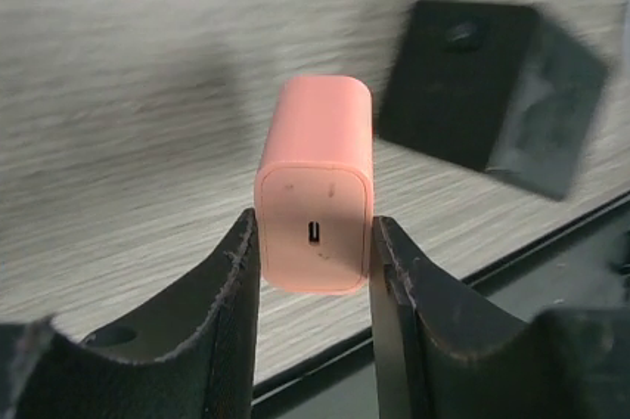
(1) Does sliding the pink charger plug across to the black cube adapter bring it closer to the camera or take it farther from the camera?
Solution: farther
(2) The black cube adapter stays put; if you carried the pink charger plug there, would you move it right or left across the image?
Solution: right
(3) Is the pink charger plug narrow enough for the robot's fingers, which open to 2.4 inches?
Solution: yes
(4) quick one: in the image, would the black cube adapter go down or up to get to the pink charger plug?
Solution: down
